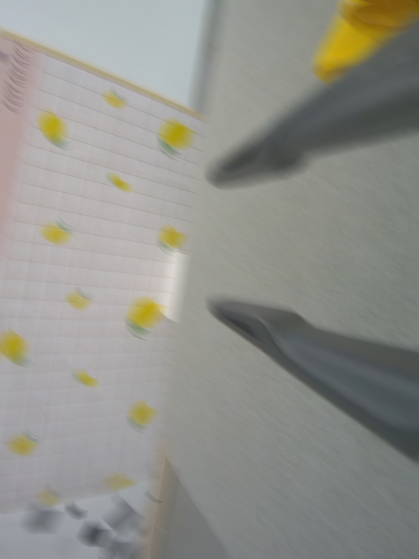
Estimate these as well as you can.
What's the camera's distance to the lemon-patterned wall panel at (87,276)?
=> 82.3 centimeters
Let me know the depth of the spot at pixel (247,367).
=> 28.2 centimeters
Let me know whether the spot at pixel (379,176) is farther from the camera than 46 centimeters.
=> no
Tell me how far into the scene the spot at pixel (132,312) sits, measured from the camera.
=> 91.9 centimeters
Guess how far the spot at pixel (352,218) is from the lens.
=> 20.1 centimeters
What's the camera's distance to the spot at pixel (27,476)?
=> 81.5 centimeters
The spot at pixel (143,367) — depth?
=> 97.0 centimeters
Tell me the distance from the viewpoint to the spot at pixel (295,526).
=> 23.1 centimeters
